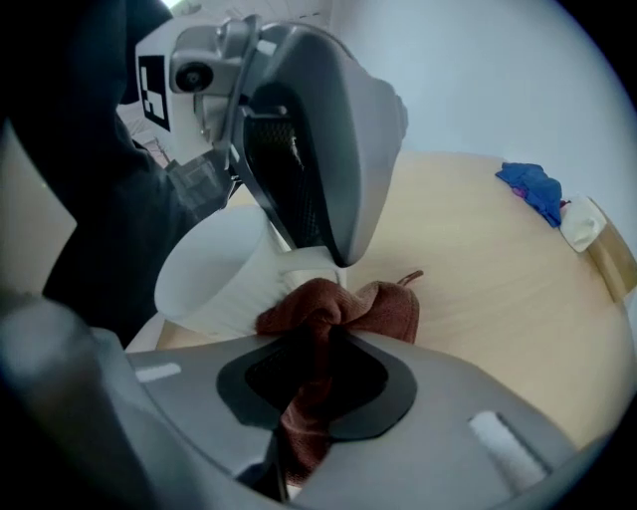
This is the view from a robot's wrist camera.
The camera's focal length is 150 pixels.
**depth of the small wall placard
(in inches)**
I don't see the small wall placard anywhere in the frame.

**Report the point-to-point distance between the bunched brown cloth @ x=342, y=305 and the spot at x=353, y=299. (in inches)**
~0.4 inches

